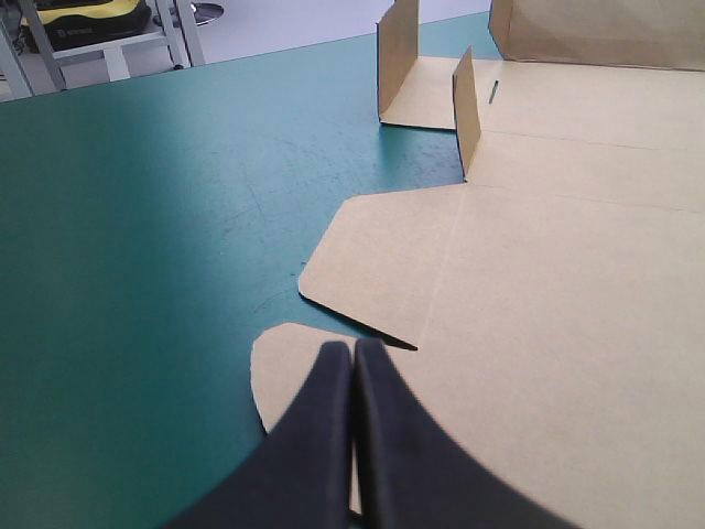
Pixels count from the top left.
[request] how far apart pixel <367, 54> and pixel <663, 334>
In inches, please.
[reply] 20 inches
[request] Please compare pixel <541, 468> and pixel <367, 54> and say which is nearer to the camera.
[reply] pixel <541, 468>
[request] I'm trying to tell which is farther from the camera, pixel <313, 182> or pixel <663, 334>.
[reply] pixel <313, 182>
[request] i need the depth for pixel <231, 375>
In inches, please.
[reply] 13 inches
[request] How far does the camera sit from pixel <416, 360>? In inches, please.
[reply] 13 inches
